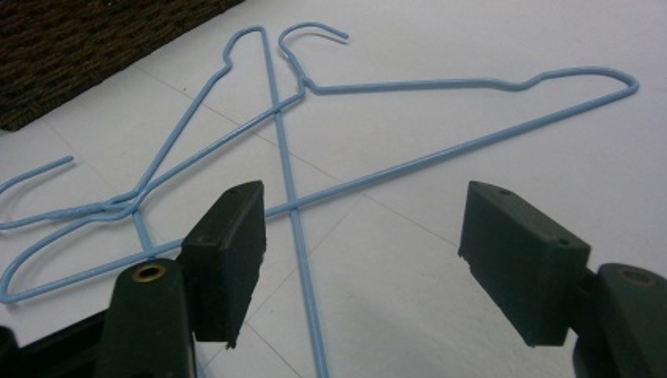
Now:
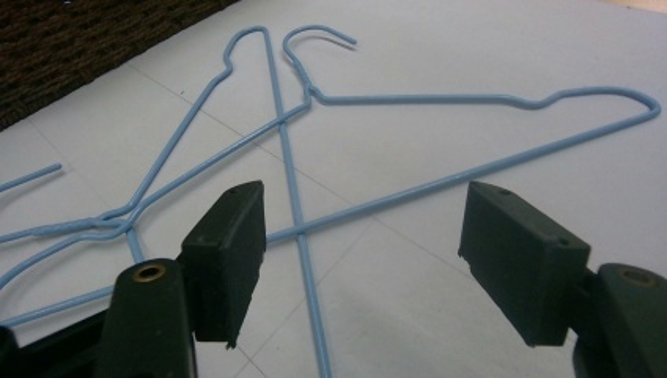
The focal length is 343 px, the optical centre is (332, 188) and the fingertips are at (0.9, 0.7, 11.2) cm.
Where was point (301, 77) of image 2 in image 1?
[296, 71]
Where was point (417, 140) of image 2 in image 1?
[405, 123]
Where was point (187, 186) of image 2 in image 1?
[189, 171]
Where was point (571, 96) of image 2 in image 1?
[553, 78]
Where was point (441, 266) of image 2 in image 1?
[428, 237]
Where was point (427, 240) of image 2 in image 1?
[413, 212]
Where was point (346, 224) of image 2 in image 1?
[337, 199]
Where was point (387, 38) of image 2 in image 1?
[378, 32]
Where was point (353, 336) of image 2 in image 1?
[345, 312]
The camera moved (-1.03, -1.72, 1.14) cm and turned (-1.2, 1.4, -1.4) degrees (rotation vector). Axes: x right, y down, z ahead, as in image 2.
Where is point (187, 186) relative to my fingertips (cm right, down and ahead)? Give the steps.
Same point in image 1: (189, 171)
Lens distortion: small
With the camera's turn undone = (189, 171) rotated by (1.2, -1.4, 1.4) degrees = (179, 160)
Shift in y = 160 - 186 = -26 px
Pixels from centre = 160 - 188 = -28 px
Depth = (focal length * move down - pixels from centre * move ahead) / shift = (343 * (-1.72) - (-28) * 1.14) / (-26) = (-589.96 - (-31.92)) / (-26) = -558.04 / (-26) = 21.5 cm
Right of the camera = (x - centre x) * depth / focal length = (187 - 332) * 21.5 / 343 = -9.1 cm
Down from the camera = (y - centre y) * depth / focal length = (186 - 188) * 21.5 / 343 = -0.1 cm
Offset = (right, down, depth) - fingertips = (-9.1, -0.1, 21.5) - (0.9, 0.7, 11.2) = (-10.0, -0.8, 10.3) cm
Between the fingers? no
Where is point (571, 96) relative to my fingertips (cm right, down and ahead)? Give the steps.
Same point in image 1: (553, 78)
Lens distortion: small
With the camera's turn undone = (553, 78) rotated by (1.2, -1.4, 1.4) degrees = (545, 77)
Shift in x = 545 - 571 = -26 px
Pixels from centre = 545 - 332 = 213 px
Depth = (focal length * move right - pixels from centre * move ahead) / shift = (343 * (-1.03) - 213 * 1.14) / (-26) = (-353.29 - 242.82) / (-26) = -596.11 / (-26) = 22.9 cm
Right of the camera ≈ 16.1 cm
Down from the camera ≈ -6.2 cm
Offset = (right, down, depth) - fingertips = (16.1, -6.2, 22.9) - (0.9, 0.7, 11.2) = (15.2, -6.9, 11.7) cm
Between the fingers? no
